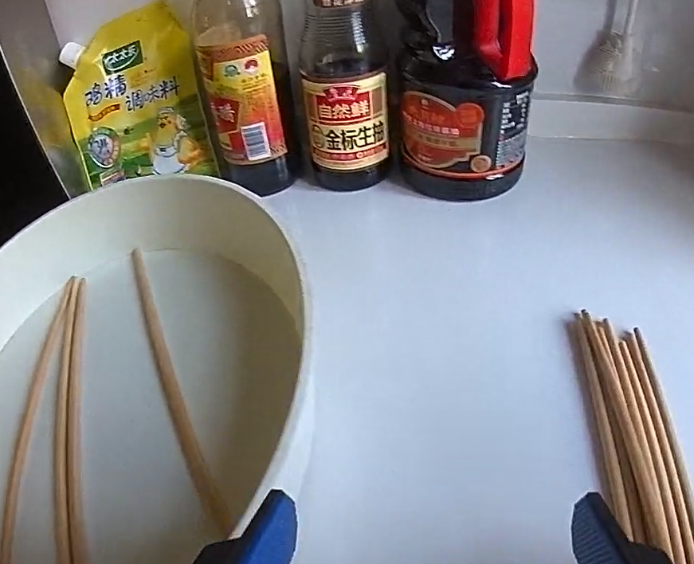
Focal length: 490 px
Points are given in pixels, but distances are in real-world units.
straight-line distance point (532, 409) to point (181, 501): 19 centimeters.
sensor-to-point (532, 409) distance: 24 centimeters.
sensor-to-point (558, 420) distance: 24 centimeters.
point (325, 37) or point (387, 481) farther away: Point (325, 37).
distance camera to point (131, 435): 24 centimeters.
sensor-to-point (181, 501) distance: 21 centimeters.
